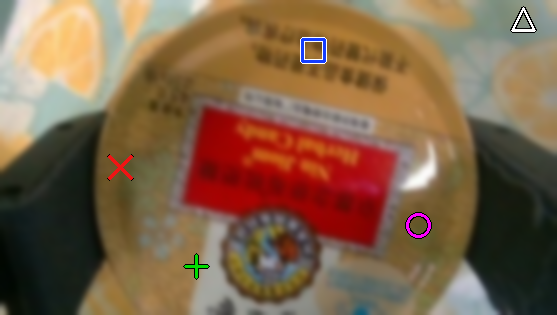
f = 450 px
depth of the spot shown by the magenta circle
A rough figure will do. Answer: around 82mm
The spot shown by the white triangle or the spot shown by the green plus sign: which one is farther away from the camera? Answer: the spot shown by the white triangle
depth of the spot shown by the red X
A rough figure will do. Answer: around 79mm
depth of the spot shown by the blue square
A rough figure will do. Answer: around 80mm
